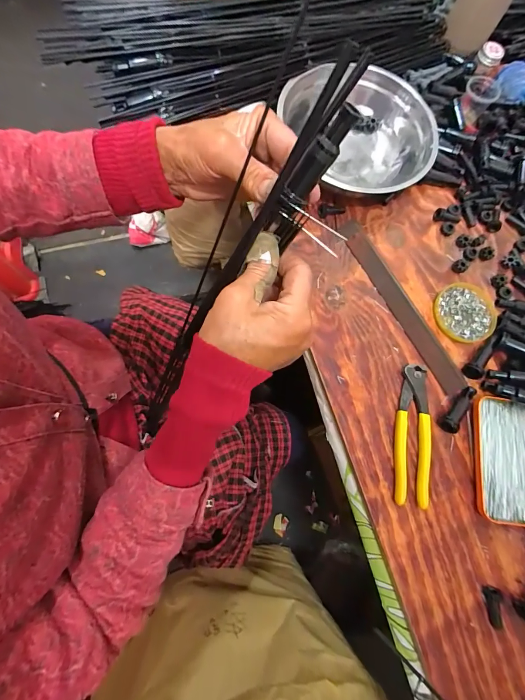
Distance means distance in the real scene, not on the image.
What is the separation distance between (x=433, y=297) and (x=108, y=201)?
0.419 metres

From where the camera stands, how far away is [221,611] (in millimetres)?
733

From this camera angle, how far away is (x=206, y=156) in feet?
0.814

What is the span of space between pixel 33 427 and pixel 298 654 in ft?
2.025

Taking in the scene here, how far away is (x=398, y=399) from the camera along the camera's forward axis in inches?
16.66

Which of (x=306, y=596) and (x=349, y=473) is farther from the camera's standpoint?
(x=306, y=596)

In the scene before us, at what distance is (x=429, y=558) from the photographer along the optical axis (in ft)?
1.257

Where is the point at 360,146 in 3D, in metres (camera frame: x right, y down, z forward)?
(0.152, -0.317, 0.522)

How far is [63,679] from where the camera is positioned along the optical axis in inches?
7.95

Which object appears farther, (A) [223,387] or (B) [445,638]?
(B) [445,638]

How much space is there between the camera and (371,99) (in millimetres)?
512

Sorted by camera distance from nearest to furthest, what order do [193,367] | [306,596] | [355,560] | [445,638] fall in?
[193,367]
[445,638]
[306,596]
[355,560]

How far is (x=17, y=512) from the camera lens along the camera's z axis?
201mm

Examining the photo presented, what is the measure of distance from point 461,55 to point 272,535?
1245mm

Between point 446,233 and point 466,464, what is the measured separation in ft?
1.070

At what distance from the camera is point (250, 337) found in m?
0.230

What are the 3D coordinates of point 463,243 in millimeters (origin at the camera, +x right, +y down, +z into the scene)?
(297, -157, 495)

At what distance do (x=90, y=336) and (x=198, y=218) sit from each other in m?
0.667

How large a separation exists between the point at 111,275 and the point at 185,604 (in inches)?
41.24

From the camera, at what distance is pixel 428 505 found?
15.25 inches

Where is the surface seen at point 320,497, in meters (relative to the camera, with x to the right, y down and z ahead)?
(0.189, 0.482, 1.093)

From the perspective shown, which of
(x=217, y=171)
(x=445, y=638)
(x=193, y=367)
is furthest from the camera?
(x=445, y=638)

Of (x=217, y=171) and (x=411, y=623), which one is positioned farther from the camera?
(x=411, y=623)
